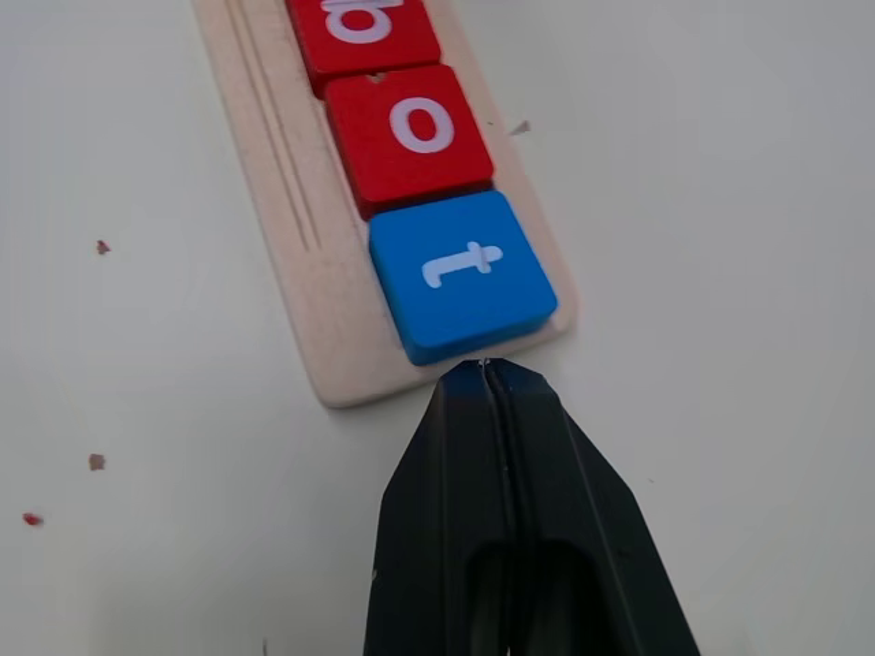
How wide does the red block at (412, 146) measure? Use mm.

28

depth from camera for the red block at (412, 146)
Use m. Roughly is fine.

0.10

